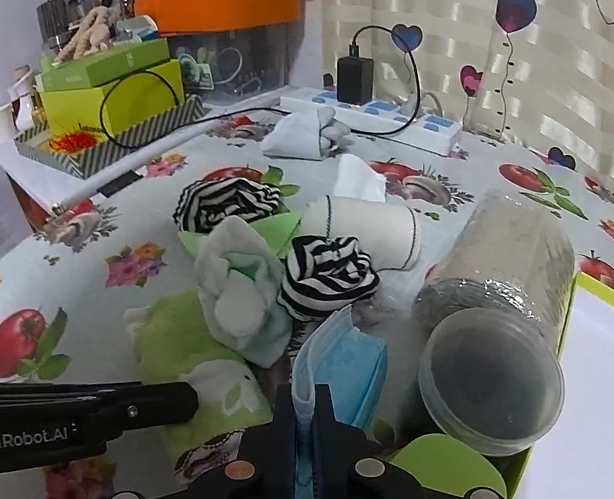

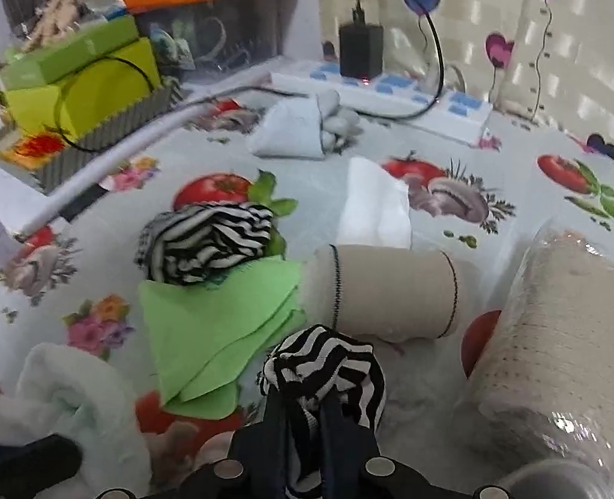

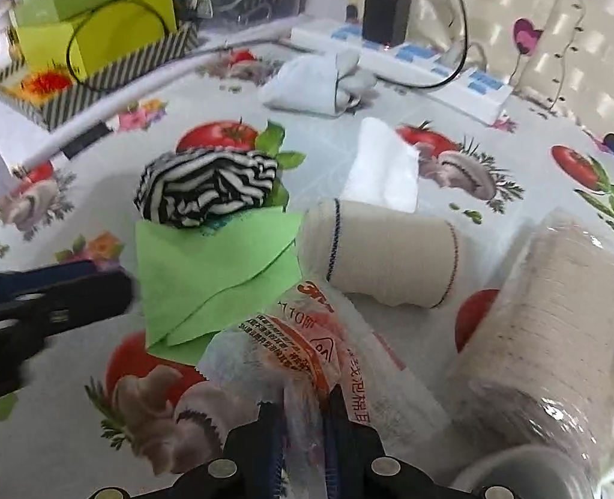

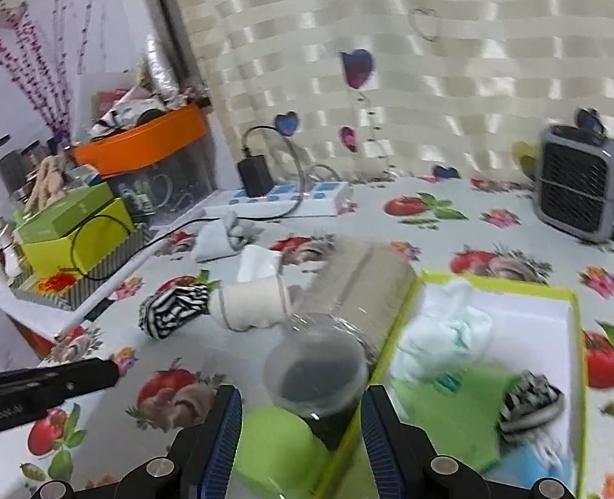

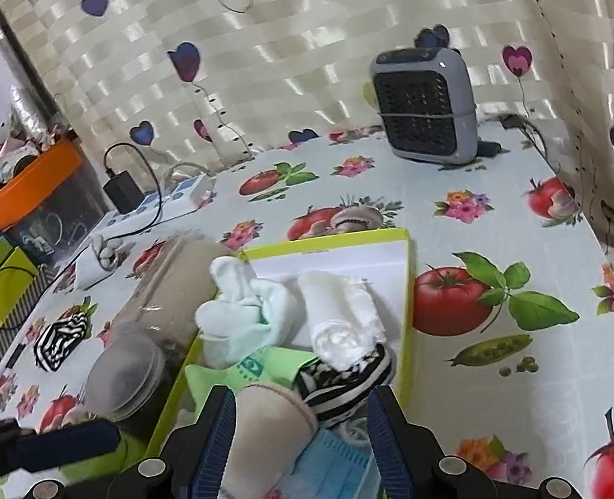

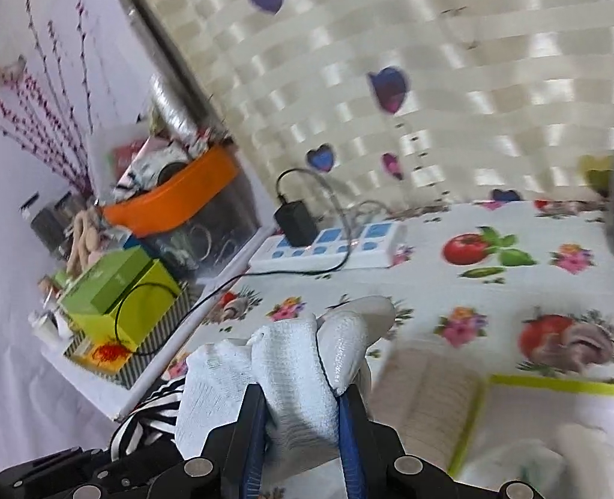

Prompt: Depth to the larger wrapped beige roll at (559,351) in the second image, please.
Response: 11.8cm

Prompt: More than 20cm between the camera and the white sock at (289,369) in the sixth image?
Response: No

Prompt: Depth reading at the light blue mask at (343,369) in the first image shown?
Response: 15.4cm

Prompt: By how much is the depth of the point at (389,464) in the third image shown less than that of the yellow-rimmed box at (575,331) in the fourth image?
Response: 16.7cm

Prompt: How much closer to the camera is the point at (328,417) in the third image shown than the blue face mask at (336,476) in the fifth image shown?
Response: 4.9cm

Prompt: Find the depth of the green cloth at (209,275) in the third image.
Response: 18.7cm

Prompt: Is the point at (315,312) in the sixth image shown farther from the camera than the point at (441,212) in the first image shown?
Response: Yes

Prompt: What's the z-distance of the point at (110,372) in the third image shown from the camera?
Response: 16.5cm

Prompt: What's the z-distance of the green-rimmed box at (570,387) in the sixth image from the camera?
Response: 21.7cm

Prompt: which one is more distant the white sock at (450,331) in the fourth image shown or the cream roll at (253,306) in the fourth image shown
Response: The cream roll

